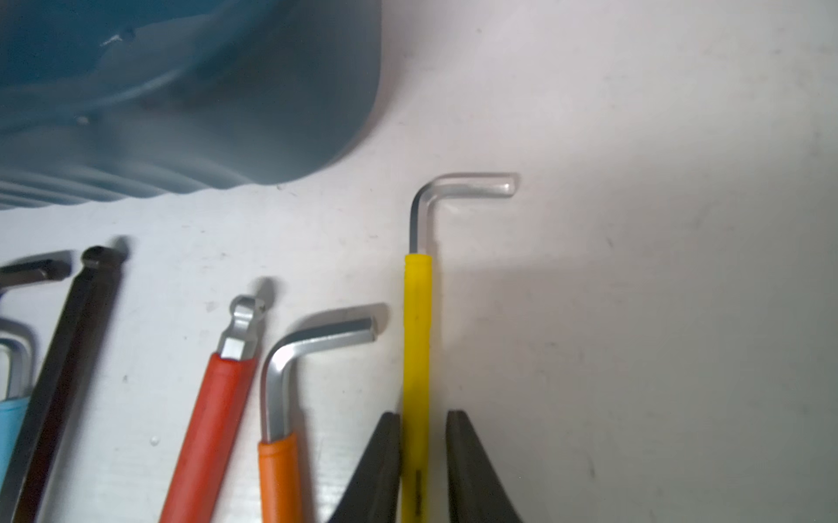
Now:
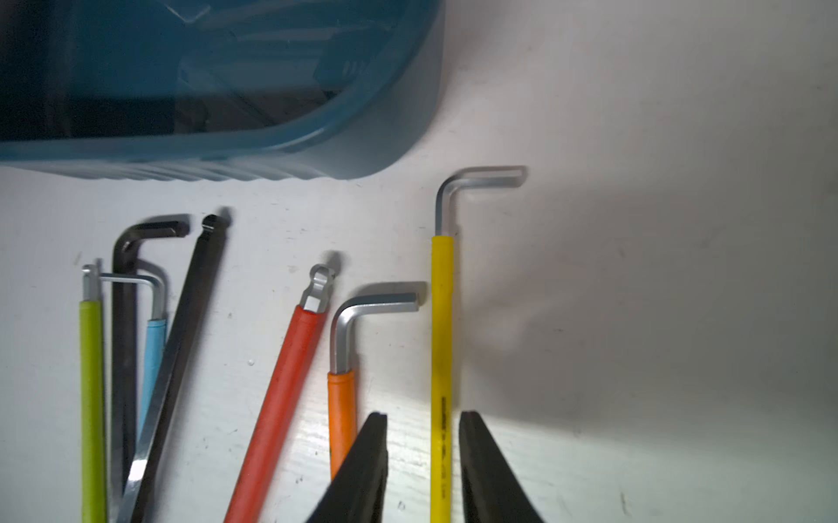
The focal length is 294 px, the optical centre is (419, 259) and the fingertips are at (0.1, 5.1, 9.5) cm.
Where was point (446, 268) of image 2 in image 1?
[423, 294]
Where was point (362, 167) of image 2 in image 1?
[289, 161]
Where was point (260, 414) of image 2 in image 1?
[162, 515]
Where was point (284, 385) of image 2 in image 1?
[197, 468]
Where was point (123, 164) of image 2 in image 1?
out of view
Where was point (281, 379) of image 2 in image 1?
[191, 460]
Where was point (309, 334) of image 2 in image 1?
[231, 391]
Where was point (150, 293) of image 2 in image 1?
[7, 362]
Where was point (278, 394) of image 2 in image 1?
[188, 482]
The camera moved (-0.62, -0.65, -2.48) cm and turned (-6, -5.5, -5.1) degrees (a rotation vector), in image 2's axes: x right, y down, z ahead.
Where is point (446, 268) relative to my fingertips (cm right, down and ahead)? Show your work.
Same point in image 1: (423, 294)
Lens distortion: small
With the camera's turn undone = (423, 294) rotated by (6, 5.5, 5.1) degrees = (449, 265)
Shift in x = 449 − 446 = 3 px, too small to triangulate
Estimated depth ≈ 12.3 cm
Right of the camera = (x − centre x) × depth / focal length = (446 − 419) × 12.3 / 294 = 1.1 cm
Down from the camera = (y − centre y) × depth / focal length = (268 − 259) × 12.3 / 294 = 0.4 cm
Offset = (right, down, depth) − fingertips = (1.1, 0.4, 12.3) − (0.1, 5.1, 9.5) = (1.0, -4.7, 2.8) cm
Would closing now pinch that exact spot? no
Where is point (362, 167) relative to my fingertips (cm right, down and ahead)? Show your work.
Same point in image 1: (289, 161)
Lens distortion: small
With the camera's turn undone = (289, 161) rotated by (6, 5.5, 5.1) degrees = (327, 120)
Shift in y = 120 − 167 = -47 px
Pixels from centre = 120 − 259 = -139 px
Depth = (focal length × move down − pixels from centre × move ahead) / shift = (294 × (-0.65) − (-139) × (-2.48)) / (-47) = (-191.1 − 344.72) / (-47) = -535.82 / (-47) = 11.4 cm
Right of the camera ≈ -2.2 cm
Down from the camera ≈ -3.3 cm
Offset = (right, down, depth) − fingertips = (-2.2, -3.3, 11.4) − (0.1, 5.1, 9.5) = (-2.3, -8.4, 1.9) cm
Would closing now pinch that exact spot? no
